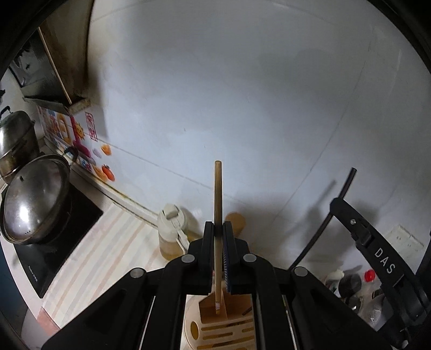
distance from camera to the light wooden chopstick at <218, 193>: 129 millimeters
the bench at <89, 258> camera depth: 316 millimeters
farther from viewpoint the surface at <144, 93> vs the surface at <350, 216>: the surface at <144, 93>
measured distance the surface at <174, 140> to the bench at <89, 258>: 405 millimeters
deeper of the surface at <191, 109> and the surface at <174, 140>: the surface at <174, 140>
the light wooden chopstick at <218, 193>–the surface at <144, 93> distance: 202 millimeters
